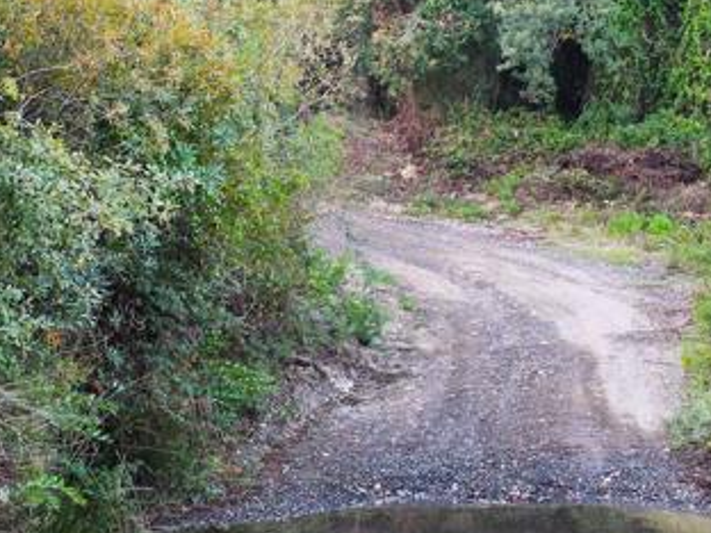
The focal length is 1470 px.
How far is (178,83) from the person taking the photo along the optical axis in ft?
39.0

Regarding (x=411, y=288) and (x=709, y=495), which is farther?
(x=411, y=288)

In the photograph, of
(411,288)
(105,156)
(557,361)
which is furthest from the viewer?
(411,288)

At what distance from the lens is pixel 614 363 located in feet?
60.6

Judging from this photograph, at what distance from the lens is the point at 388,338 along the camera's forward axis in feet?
65.8

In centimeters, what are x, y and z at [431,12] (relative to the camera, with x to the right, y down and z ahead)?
(158, -521, 3030)

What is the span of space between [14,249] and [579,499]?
250 inches

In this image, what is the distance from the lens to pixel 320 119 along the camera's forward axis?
60.0ft

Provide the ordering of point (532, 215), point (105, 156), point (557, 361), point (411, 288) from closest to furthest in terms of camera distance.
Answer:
point (105, 156), point (557, 361), point (411, 288), point (532, 215)

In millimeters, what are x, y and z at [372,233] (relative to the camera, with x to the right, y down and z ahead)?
(319, -602, 26956)

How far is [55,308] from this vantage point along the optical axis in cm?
1098

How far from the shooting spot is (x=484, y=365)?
18.7 meters

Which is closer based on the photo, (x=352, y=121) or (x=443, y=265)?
(x=443, y=265)

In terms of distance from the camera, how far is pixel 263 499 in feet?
46.4

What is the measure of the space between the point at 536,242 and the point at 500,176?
3.66m

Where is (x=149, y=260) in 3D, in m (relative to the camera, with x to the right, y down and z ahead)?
(-1.72, -0.04, 12.49)

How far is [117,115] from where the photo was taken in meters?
11.3

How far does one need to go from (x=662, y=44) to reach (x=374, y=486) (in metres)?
18.3

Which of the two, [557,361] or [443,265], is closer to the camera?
[557,361]

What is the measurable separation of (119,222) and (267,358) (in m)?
7.54

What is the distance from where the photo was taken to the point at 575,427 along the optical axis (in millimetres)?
16030

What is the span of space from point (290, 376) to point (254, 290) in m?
1.42

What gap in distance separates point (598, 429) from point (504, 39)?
578 inches
